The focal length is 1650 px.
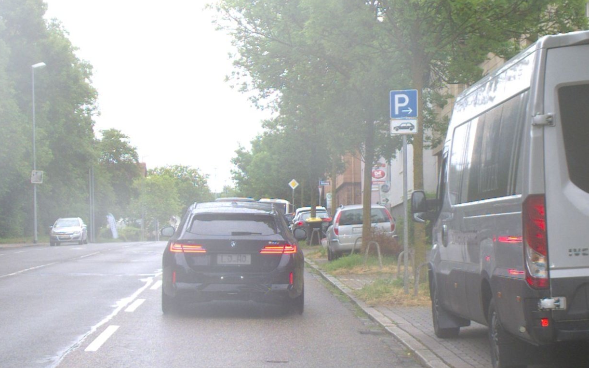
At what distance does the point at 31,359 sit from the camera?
15423 millimetres

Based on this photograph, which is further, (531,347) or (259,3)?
(259,3)

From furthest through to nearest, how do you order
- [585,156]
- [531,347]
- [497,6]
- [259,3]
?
1. [259,3]
2. [497,6]
3. [531,347]
4. [585,156]

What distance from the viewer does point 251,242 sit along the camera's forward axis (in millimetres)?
20833

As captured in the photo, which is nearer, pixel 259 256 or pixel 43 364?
pixel 43 364

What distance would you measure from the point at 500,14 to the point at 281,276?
27.8 ft

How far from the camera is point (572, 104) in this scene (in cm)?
1195

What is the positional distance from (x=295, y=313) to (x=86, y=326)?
2819mm

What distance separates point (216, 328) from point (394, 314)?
3025 mm

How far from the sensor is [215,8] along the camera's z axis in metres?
35.4

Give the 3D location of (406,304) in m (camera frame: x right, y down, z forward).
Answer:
(1.61, 1.72, 23.78)

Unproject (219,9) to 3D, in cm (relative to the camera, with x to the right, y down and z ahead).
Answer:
(-162, -373, 3566)

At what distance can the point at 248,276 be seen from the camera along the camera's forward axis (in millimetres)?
20681

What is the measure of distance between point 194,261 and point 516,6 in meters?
7.07

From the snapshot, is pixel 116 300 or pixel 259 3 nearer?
pixel 116 300

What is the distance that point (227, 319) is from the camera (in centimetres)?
2084

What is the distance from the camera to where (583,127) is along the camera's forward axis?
11.9 m

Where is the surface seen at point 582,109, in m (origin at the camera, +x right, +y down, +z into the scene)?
(2.07, -0.53, 11.94)

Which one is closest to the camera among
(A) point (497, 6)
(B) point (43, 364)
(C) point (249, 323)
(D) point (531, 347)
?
(D) point (531, 347)

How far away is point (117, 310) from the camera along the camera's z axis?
22.3 m

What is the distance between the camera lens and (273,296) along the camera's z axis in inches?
821

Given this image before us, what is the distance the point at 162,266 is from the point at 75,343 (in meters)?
3.56

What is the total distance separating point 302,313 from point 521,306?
921cm
